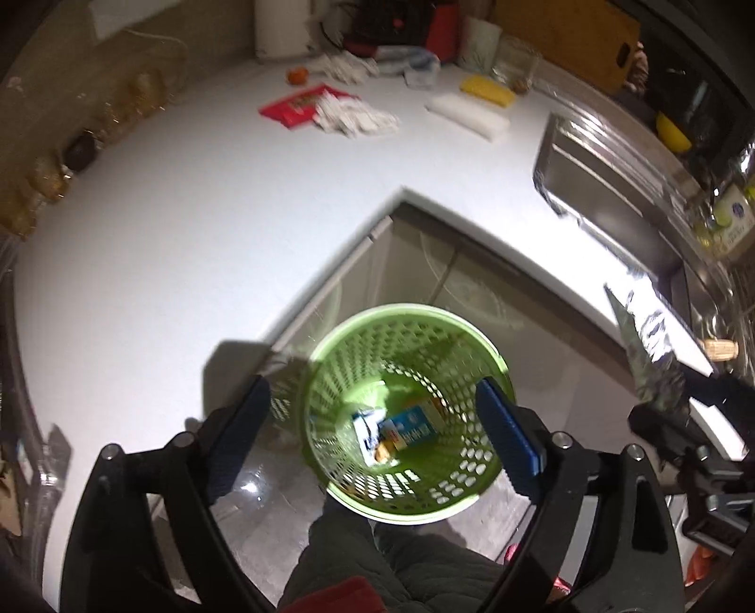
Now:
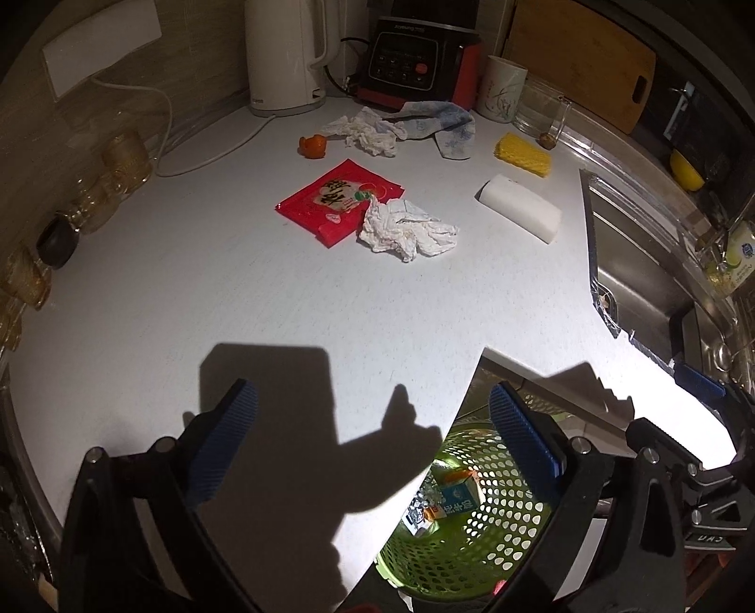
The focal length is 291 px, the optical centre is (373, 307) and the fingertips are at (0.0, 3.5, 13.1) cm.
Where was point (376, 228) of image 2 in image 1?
[326, 112]
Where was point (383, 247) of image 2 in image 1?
[331, 127]
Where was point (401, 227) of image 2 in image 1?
[346, 112]
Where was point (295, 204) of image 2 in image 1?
[273, 107]
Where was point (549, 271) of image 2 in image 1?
[486, 156]
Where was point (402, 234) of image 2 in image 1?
[347, 116]
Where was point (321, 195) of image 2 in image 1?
[294, 102]
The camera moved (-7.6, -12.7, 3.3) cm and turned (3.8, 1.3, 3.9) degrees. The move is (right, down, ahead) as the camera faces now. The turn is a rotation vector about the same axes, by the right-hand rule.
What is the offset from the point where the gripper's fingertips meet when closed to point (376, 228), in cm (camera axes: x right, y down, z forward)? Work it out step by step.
Same point in image 1: (326, 112)
Lens distortion: too large to triangulate
Depth ~ 24.9 cm
Right of the camera = (x - centre x) * depth / focal length = (376 - 373) * 24.9 / 291 = 0.3 cm
Down from the camera = (y - centre y) * depth / focal length = (228 - 307) * 24.9 / 291 = -6.8 cm
From the fingertips = (right, down, depth) - fingertips = (0.3, -6.8, 24.9) - (0.0, 3.5, 13.1) = (0.3, -10.3, 11.8) cm
Is that point where the fingertips would close? no
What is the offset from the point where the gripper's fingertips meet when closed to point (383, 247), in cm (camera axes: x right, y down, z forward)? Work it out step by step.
Same point in image 1: (331, 127)
Lens distortion: too large to triangulate
Depth ~ 25.9 cm
Right of the camera = (x - centre x) * depth / focal length = (383 - 373) * 25.9 / 291 = 0.9 cm
Down from the camera = (y - centre y) * depth / focal length = (247 - 307) * 25.9 / 291 = -5.3 cm
From the fingertips = (right, down, depth) - fingertips = (0.9, -5.3, 25.9) - (0.0, 3.5, 13.1) = (0.9, -8.8, 12.8) cm
Is that point where the fingertips would close? no
